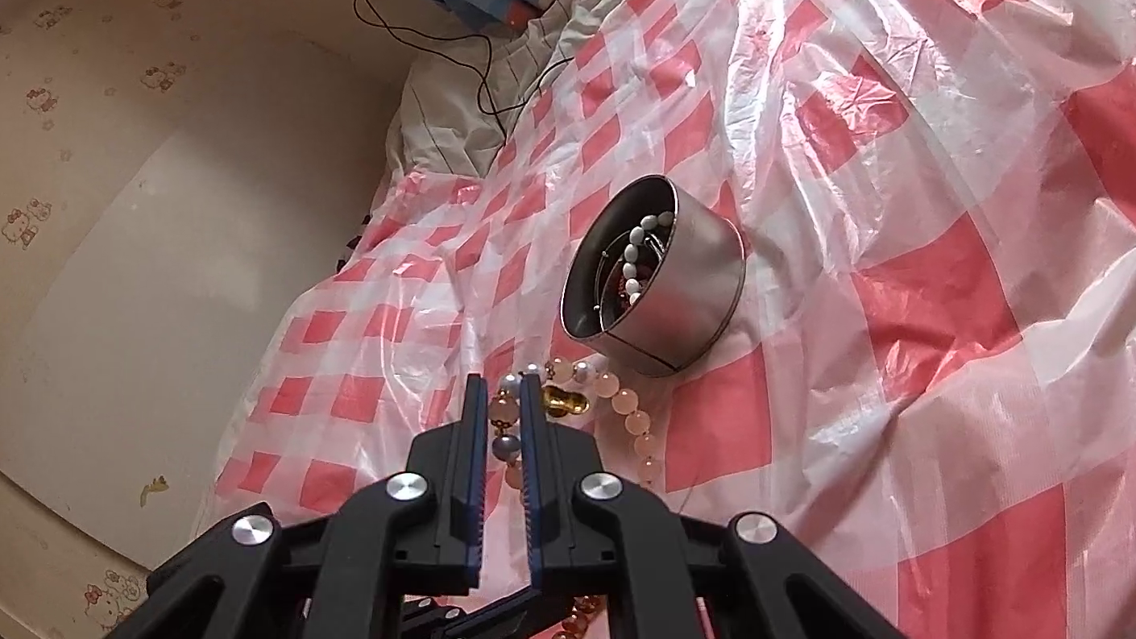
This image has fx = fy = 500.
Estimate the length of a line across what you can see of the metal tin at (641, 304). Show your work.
True span ≈ 9.0 cm
Edge pixels: (610, 360), (700, 203)
Apparent span = √((700 − 610)² + (360 − 203)²) = 181 px
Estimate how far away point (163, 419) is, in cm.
67.5
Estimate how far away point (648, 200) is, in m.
0.272
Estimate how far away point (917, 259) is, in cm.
13.2
